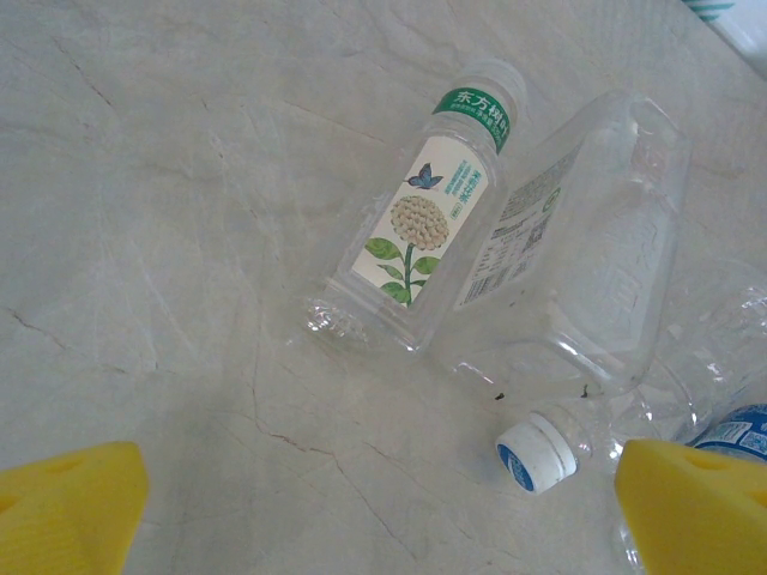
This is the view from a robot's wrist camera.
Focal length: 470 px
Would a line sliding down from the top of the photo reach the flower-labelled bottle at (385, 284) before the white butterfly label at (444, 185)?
no
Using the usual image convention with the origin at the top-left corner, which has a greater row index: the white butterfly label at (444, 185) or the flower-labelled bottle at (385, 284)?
the flower-labelled bottle
